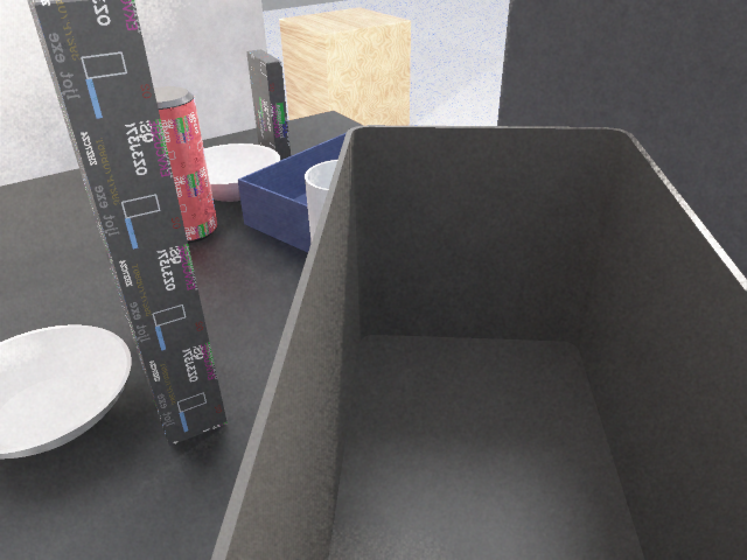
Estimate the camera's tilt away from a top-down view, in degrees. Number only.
56
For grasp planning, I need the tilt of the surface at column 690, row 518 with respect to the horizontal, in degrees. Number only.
90
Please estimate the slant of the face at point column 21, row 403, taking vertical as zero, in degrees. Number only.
90
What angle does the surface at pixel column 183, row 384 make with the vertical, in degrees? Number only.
0
